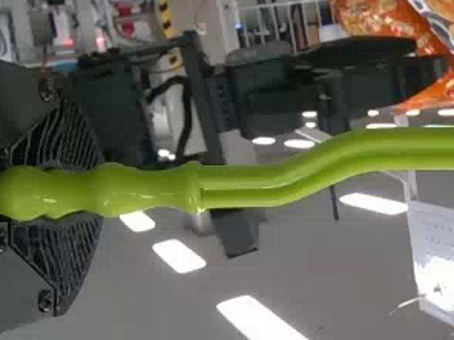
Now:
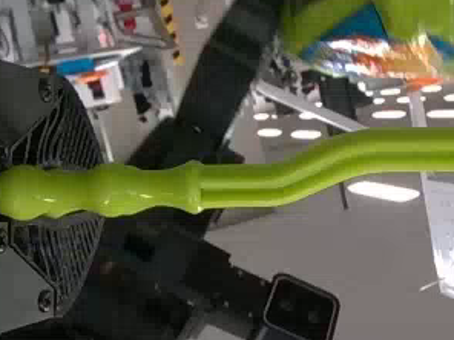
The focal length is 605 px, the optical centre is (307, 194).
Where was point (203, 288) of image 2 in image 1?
moved
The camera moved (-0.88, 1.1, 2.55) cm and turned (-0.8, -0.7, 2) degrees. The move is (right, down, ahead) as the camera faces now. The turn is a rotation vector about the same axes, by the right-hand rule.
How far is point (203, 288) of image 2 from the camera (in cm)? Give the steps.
Same point in image 1: it moved, so can't triangulate
Depth ~ 27.6 cm
